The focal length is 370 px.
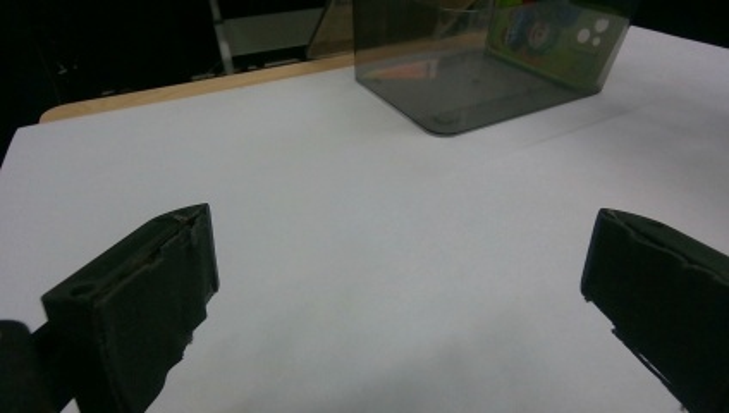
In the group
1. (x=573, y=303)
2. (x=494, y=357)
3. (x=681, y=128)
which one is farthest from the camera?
(x=681, y=128)

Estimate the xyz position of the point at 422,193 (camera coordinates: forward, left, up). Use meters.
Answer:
(0.260, -0.040, 0.009)

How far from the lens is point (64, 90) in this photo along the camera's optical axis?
1.20m

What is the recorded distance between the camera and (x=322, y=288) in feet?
0.65

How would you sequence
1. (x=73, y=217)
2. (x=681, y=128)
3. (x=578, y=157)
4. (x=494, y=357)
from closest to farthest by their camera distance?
(x=494, y=357), (x=73, y=217), (x=578, y=157), (x=681, y=128)

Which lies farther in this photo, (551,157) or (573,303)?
(551,157)

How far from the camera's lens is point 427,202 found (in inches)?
9.92

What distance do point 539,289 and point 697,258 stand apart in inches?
5.63

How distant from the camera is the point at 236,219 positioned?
9.42 inches

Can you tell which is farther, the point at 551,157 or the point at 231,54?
the point at 231,54

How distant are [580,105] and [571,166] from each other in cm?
11.8

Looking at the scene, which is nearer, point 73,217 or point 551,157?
point 73,217

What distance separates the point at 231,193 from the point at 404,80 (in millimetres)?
178

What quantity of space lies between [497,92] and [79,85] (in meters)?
1.62

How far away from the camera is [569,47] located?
324 mm

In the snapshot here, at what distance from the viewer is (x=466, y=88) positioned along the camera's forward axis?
29.4 centimetres

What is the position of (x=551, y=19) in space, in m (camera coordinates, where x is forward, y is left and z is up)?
(0.294, -0.148, 0.149)

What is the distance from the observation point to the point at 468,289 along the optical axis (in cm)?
19.6

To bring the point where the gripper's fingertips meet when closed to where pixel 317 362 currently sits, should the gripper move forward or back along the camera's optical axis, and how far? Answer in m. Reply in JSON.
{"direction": "forward", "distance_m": 0.053}

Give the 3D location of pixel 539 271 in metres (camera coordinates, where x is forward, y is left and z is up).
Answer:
(0.206, -0.096, -0.035)

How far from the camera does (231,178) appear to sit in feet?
0.90

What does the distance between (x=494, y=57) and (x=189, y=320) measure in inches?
11.36

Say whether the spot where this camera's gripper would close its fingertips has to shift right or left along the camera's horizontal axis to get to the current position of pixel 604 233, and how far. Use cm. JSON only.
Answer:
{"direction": "right", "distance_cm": 4.2}

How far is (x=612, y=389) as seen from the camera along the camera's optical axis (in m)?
0.16

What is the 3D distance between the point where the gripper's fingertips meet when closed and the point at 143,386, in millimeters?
73

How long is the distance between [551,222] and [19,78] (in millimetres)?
1427

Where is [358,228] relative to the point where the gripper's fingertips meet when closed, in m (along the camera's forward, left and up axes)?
(0.120, 0.013, -0.006)
